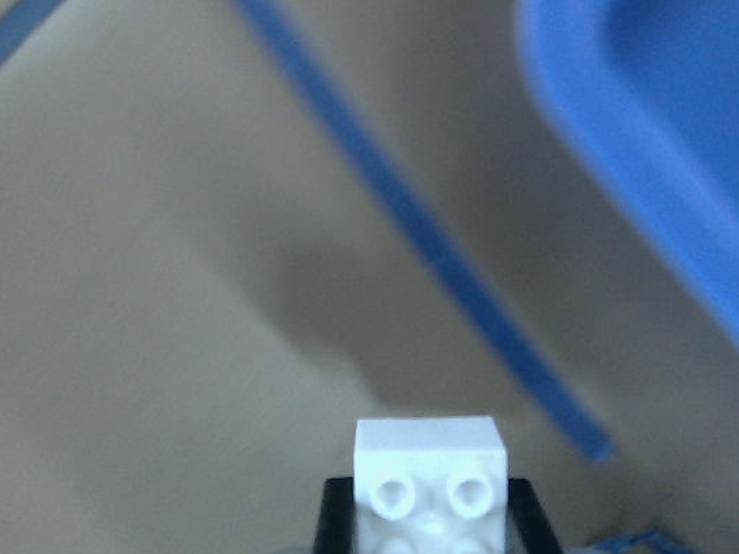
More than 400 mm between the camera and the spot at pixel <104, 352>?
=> no
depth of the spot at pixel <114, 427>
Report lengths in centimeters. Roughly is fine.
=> 22
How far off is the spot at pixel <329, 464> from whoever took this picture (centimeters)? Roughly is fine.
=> 22
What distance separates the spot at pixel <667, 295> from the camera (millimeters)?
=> 196
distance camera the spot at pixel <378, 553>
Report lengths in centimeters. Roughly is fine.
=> 14
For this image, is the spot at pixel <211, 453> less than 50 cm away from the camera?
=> yes
